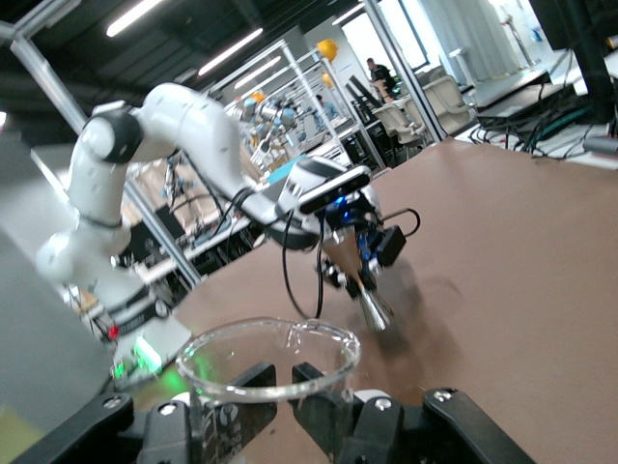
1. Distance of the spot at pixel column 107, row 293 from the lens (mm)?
roughly 874mm
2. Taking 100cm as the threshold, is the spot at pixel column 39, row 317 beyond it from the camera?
yes
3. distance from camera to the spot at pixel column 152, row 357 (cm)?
roughly 89.5cm
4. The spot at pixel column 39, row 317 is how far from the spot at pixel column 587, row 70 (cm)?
roughly 201.6cm
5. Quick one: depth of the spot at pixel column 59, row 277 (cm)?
roughly 82.0cm
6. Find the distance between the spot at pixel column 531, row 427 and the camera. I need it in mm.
roughly 316mm
